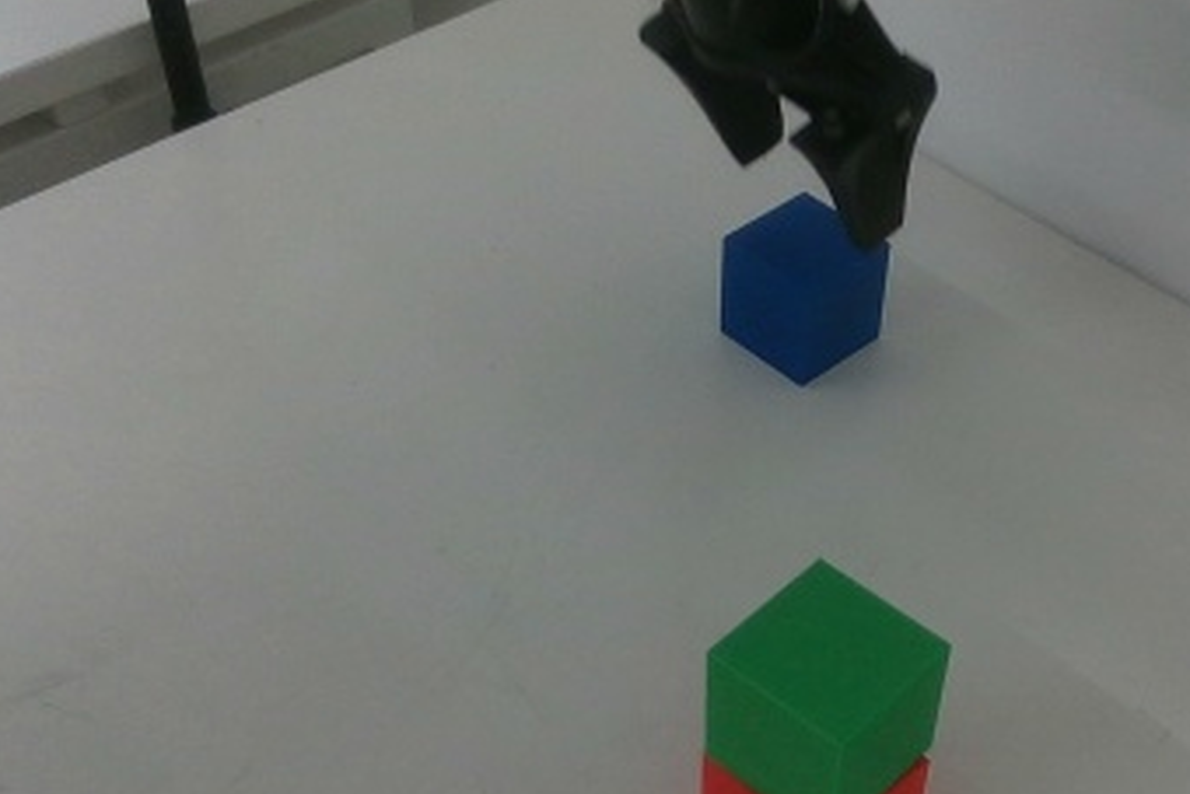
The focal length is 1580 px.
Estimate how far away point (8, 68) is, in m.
0.78
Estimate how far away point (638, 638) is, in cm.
57.8
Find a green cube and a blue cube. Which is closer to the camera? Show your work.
Green cube: pixel (824, 676), depth ≈ 43.7 cm
Blue cube: pixel (803, 278), depth ≈ 63.3 cm
Compare the depths: 43.7 < 63.3
Answer: green cube
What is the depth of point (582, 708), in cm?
55.6
